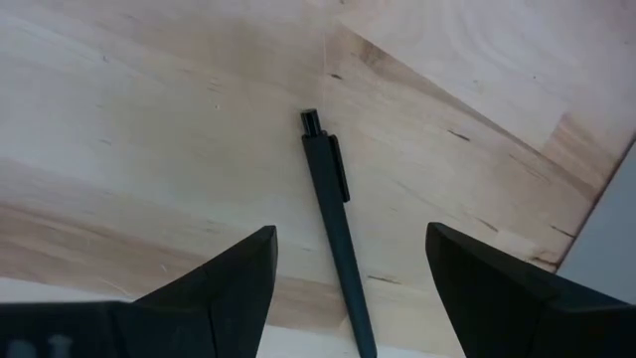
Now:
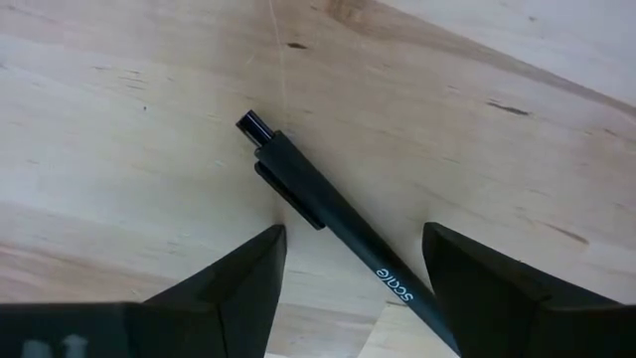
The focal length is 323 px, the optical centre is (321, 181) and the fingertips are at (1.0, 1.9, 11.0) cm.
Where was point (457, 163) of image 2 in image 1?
[425, 168]
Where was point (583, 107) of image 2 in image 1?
[499, 139]
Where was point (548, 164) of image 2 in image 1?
[478, 175]
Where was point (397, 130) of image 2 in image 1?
[391, 142]
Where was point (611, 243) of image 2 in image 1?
[512, 231]
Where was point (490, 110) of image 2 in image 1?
[448, 135]
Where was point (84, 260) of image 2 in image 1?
[126, 235]
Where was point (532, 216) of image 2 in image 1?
[467, 210]
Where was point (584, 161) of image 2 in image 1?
[498, 175]
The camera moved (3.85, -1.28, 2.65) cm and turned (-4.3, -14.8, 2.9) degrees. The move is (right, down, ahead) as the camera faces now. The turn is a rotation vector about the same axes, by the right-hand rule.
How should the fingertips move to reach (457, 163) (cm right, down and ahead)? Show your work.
In image 1: (425, 168)
Lens distortion: small
With the camera's turn undone = (425, 168) rotated by (4.3, 14.8, -2.9) degrees = (528, 132)
Shift in x = 528 - 457 = 71 px
Pixels from centre = 528 - 321 = 207 px
Depth = (focal length * move right - pixels from centre * move ahead) / shift = (323 * 3.85 - 207 * 2.65) / 71 = (1243.55 - 548.55) / 71 = 695 / 71 = 9.8 cm
Right of the camera = (x - centre x) * depth / focal length = (457 - 321) * 9.8 / 323 = 4.1 cm
Down from the camera = (y - centre y) * depth / focal length = (163 - 181) * 9.8 / 323 = -0.5 cm
Offset = (right, down, depth) - fingertips = (4.1, -0.5, 9.8) - (1.0, 1.9, 11.0) = (3.1, -2.4, -1.2) cm
Would closing now pinch that exact spot? no
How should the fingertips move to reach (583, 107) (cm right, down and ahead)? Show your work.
In image 1: (499, 139)
Lens distortion: small
With the camera's turn undone = (499, 139) rotated by (4.3, 14.8, -2.9) degrees = (630, 89)
Shift in x = 630 - 583 = 47 px
Pixels from centre = 630 - 321 = 309 px
Depth = (focal length * move right - pixels from centre * move ahead) / shift = (323 * 3.85 - 309 * 2.65) / 47 = (1243.55 - 818.85) / 47 = 424.7 / 47 = 9.0 cm
Right of the camera = (x - centre x) * depth / focal length = (583 - 321) * 9.0 / 323 = 7.3 cm
Down from the camera = (y - centre y) * depth / focal length = (107 - 181) * 9.0 / 323 = -2.1 cm
Offset = (right, down, depth) - fingertips = (7.3, -2.1, 9.0) - (1.0, 1.9, 11.0) = (6.3, -4.0, -2.0) cm
Would closing now pinch that exact spot? no
